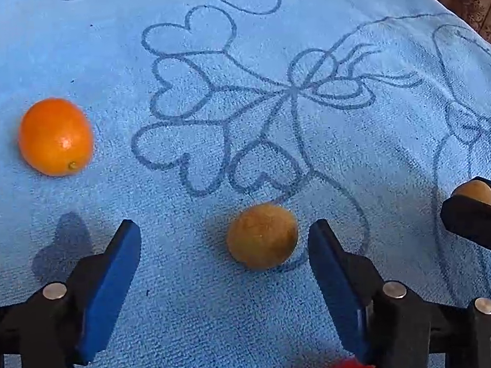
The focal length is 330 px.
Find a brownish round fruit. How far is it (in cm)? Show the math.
Pixel: (262, 235)
Edges: (245, 265), (280, 206)
Apparent size = √((280 − 245)² + (265 − 206)²) = 69 px
Actual size ≈ 2.7 cm
Distance = focal length × actual size / apparent size = 330 × 2.7 / 69 = 12.9 cm
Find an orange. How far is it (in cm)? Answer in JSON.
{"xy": [54, 134], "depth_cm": 13.7}
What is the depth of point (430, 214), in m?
0.153
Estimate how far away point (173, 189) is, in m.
0.154
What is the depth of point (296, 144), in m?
0.177
